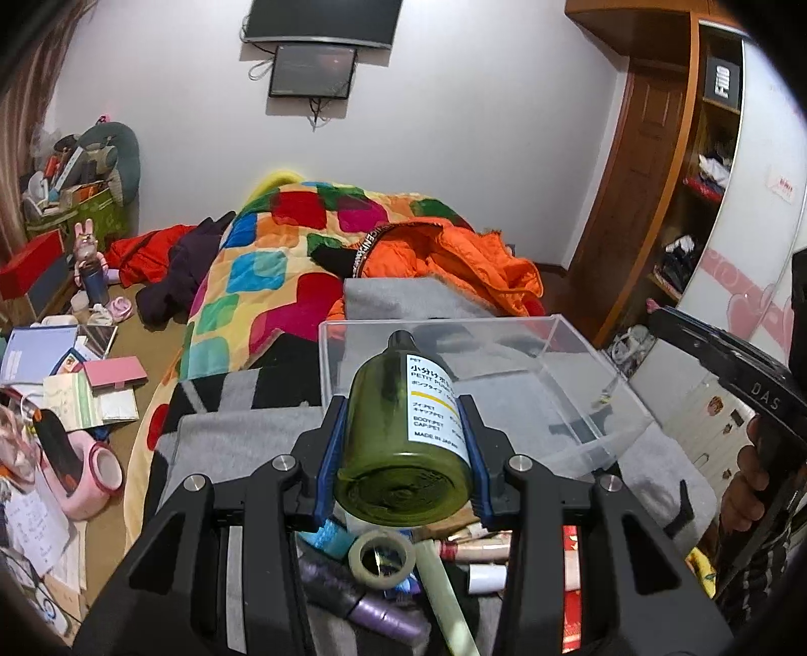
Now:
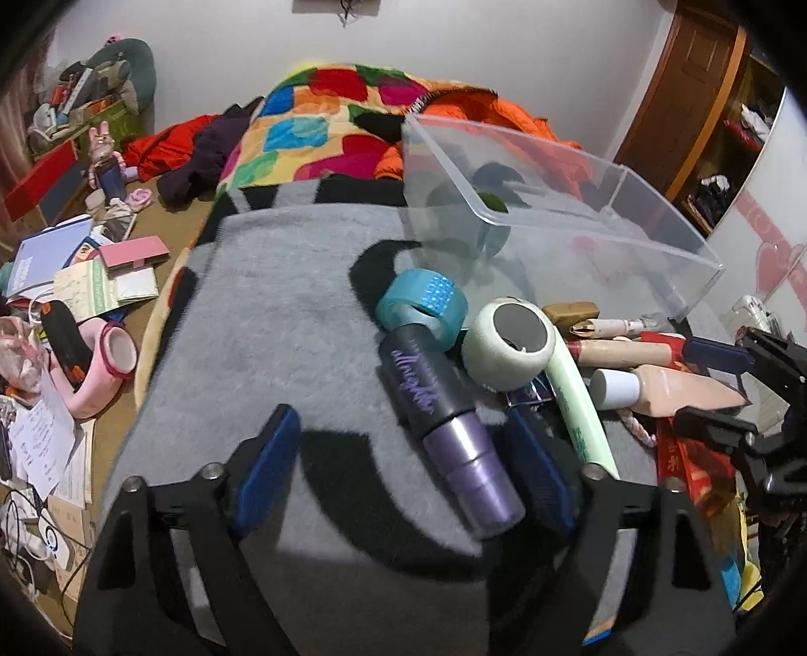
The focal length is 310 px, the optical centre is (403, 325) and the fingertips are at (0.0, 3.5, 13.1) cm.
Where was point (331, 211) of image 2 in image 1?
[263, 418]
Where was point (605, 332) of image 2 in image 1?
[486, 532]
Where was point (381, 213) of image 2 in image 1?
[305, 418]
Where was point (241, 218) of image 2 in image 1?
[193, 419]
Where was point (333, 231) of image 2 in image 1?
[264, 441]
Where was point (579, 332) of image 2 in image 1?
[455, 540]
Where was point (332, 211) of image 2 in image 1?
[263, 418]
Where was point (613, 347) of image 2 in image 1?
[489, 547]
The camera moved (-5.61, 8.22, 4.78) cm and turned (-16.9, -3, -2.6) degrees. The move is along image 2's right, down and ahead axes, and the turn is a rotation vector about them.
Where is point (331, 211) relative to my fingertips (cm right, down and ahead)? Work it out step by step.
Same point in image 1: (263, 418)
Lens distortion: too large to triangulate
Depth ~ 20.8 cm
Right of the camera ~ -5.2 cm
Down from the camera ~ -8.2 cm
Offset = (right, down, depth) - fingertips = (-5.2, -8.2, 20.8) - (0.0, 3.5, 13.1) = (-5.2, -11.7, 7.7) cm
Is that point where the fingertips would close? no
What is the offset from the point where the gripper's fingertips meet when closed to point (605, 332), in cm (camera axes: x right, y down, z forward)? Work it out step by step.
Same point in image 1: (486, 532)
Lens distortion: too large to triangulate
Depth ~ 15.2 cm
Right of the camera ~ 11.7 cm
Down from the camera ~ 0.4 cm
Offset = (right, down, depth) - fingertips = (11.7, 0.4, 15.2) - (0.0, 3.5, 13.1) = (11.7, -3.1, 2.1) cm
Is that point where the fingertips would close? no
